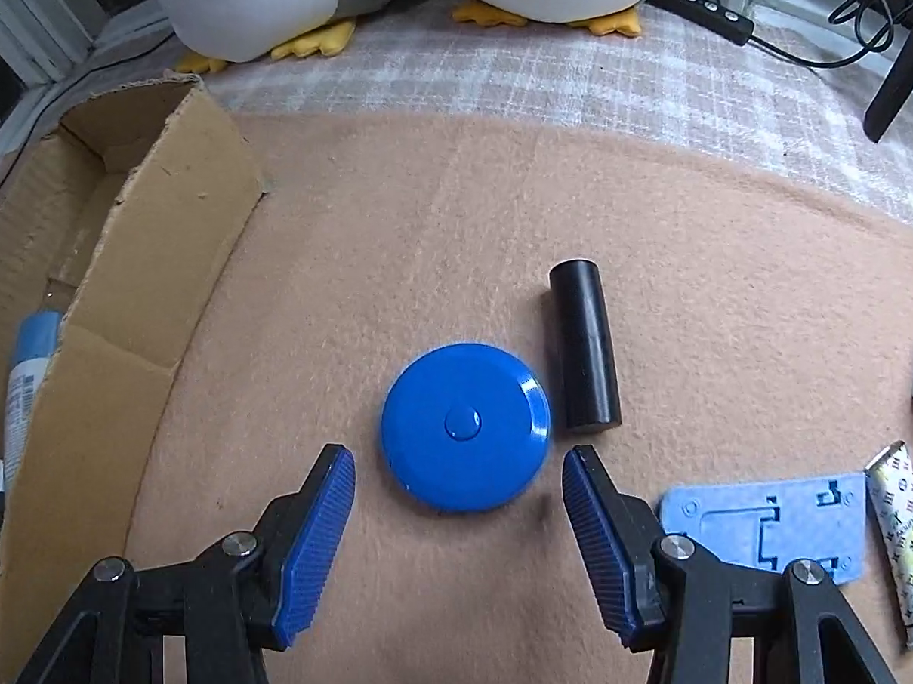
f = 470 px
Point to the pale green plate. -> not in frame
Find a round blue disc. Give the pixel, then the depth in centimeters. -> 464,426, 12.9 cm
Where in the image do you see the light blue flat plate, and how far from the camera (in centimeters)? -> 765,524, 10.9 cm
